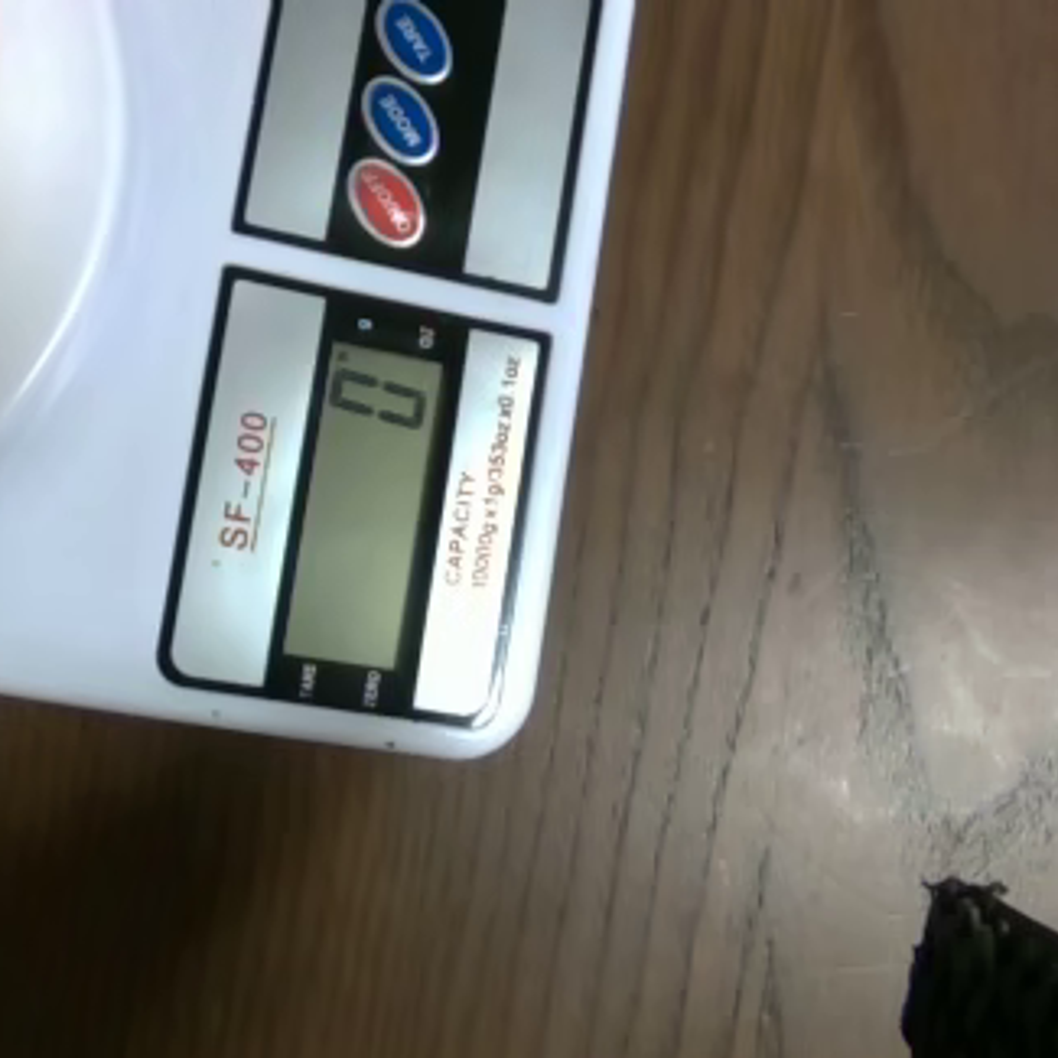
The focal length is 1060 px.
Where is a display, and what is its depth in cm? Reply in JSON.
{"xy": [379, 411], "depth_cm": 17.5}
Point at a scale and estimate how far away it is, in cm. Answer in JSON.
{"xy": [141, 473], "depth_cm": 16.7}
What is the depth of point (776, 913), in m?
0.193
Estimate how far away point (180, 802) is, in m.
0.187
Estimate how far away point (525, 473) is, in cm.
18.0
